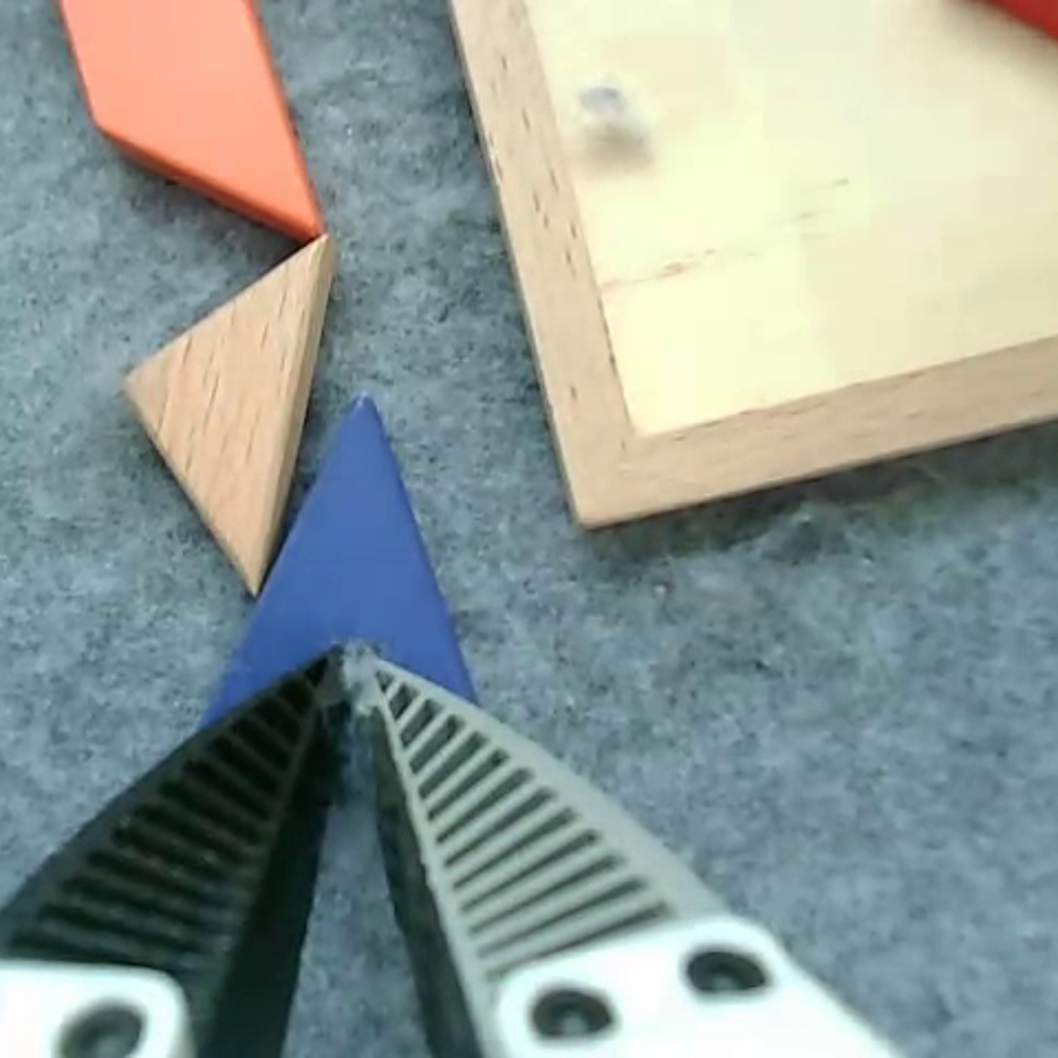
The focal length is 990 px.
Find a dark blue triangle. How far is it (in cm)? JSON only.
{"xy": [351, 560], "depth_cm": 12.7}
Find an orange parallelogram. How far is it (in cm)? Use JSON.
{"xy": [184, 91], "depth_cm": 13.4}
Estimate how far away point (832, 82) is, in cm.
13.0
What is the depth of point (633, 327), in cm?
12.8
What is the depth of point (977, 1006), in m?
0.123
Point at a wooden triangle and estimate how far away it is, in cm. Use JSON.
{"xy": [234, 422], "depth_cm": 13.1}
